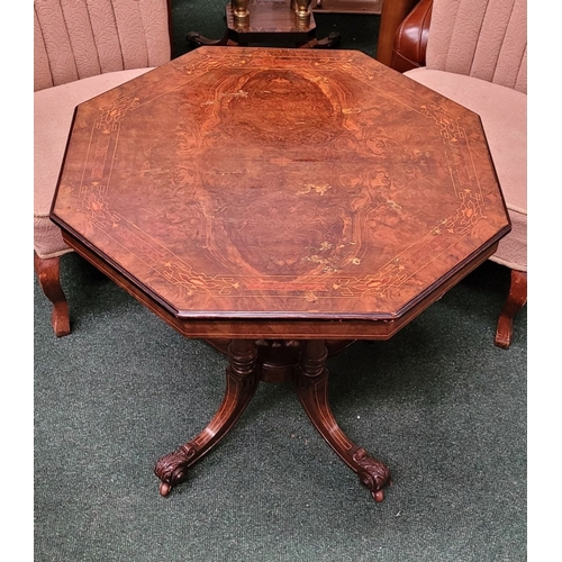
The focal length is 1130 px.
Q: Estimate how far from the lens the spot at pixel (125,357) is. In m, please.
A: The depth is 2.56m.
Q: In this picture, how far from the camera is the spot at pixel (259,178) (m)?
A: It's roughly 2.14m from the lens.
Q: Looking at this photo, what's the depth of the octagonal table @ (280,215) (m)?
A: The octagonal table @ (280,215) sits about 2.07m away.
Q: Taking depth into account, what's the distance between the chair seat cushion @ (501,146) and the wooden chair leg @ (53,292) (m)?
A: Straight line: 1.05m.
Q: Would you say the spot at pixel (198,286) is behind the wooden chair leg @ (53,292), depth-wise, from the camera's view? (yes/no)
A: No.
